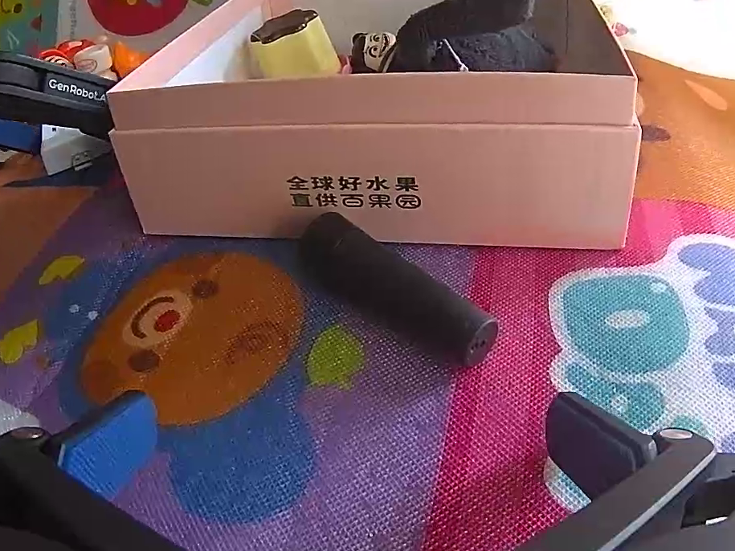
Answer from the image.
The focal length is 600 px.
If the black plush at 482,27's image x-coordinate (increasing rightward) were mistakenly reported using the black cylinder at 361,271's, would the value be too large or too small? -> too small
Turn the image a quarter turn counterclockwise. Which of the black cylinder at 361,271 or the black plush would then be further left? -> the black plush
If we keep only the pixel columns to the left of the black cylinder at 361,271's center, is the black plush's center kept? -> no
